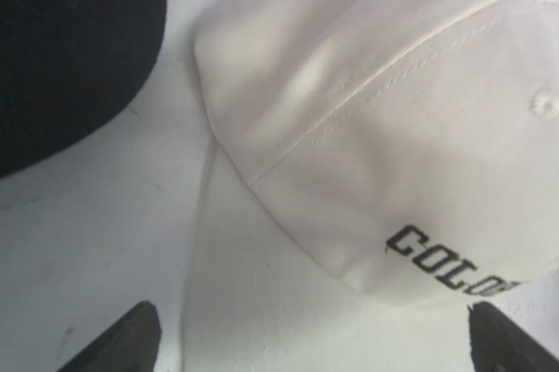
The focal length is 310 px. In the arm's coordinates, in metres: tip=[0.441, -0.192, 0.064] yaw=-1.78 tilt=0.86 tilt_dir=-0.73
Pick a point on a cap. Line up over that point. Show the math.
Cap: at (447, 120)
Spot straight below the gripper: (265, 294)
Error right in the picture: about 0.023 m
Error up in the picture: about 0.054 m
Picture right, in the arm's axes = (cos(yaw), sin(yaw)) = (cos(-1.78), sin(-1.78)) = (-0.208, -0.978)
Picture up, in the arm's axes = (-sin(yaw), cos(yaw)) = (0.978, -0.208)
Move = error right * picture right + error up * picture up = 0.023 * (-0.208, -0.978) + 0.054 * (0.978, -0.208) = (0.048, -0.034) m
Target = tip + move = (0.441, -0.192) + (0.048, -0.034) = (0.489, -0.226) m
Length of the move = sqrt(0.048^2 + (-0.034)^2) = 0.059 m
Lined up already (within 0.02 m)? 0.059 >= 0.02, so no
